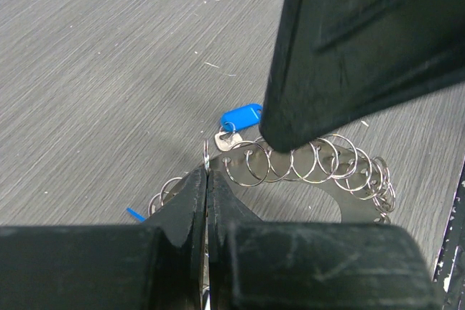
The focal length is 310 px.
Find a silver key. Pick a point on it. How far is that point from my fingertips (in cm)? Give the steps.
Where the fingertips would meet: at (205, 176), depth ~ 14.9 cm
Silver key: at (227, 137), depth ~ 29.7 cm
Forward = object depth - fingertip depth = 29.7 - 14.9 = 14.8 cm
Right of the fingertips ~ 1.8 cm
Down from the fingertips ~ -1.9 cm
Straight-line distance = sqrt(forward**2 + right**2 + down**2) = sqrt(14.8**2 + 1.8**2 + (-1.9)**2) = 15.0 cm
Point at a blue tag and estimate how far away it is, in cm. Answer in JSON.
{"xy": [239, 119], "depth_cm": 30.3}
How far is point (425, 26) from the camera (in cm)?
6.7
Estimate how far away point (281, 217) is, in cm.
26.2
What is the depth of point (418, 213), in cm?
26.7
